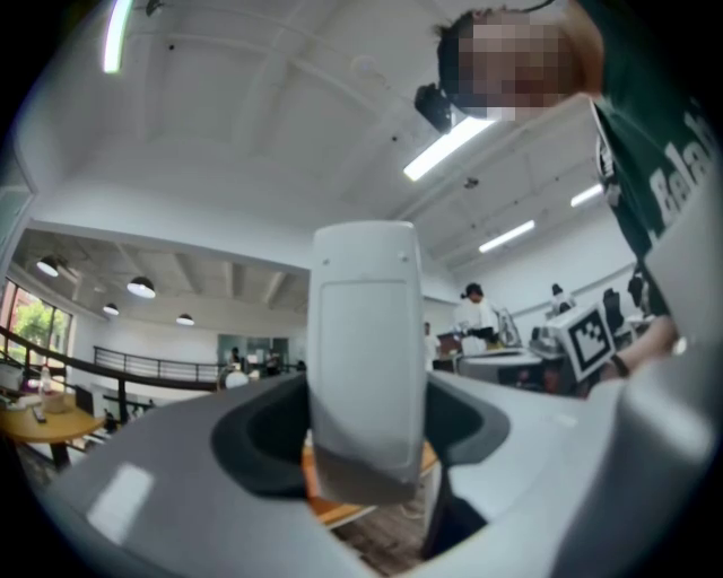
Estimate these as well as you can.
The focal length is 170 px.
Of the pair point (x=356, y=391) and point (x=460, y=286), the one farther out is point (x=460, y=286).
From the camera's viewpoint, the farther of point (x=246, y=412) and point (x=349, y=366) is point (x=349, y=366).
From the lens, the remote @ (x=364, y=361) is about 0.075 m away.
